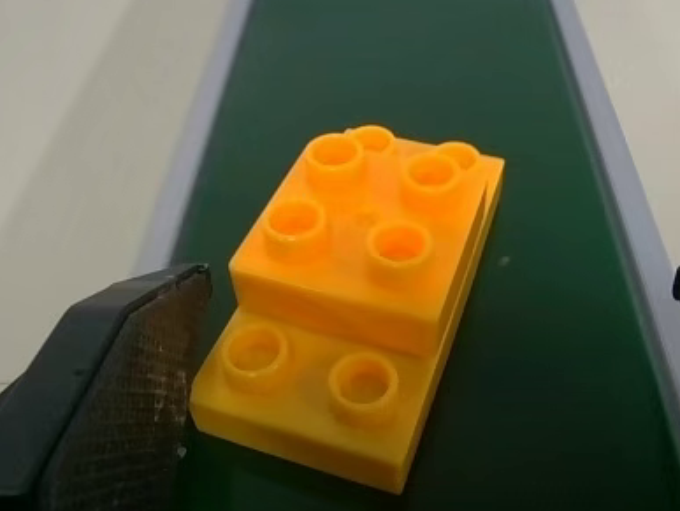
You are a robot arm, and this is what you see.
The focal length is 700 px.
farther of the conveyor at [415, 18] and point [380, 443]	the conveyor at [415, 18]
straight-line distance the block at [354, 304] to point [585, 136]	2.8 inches
range to the block at [354, 304]	3.7 inches
distant one of point [535, 55], point [524, 143]	point [535, 55]
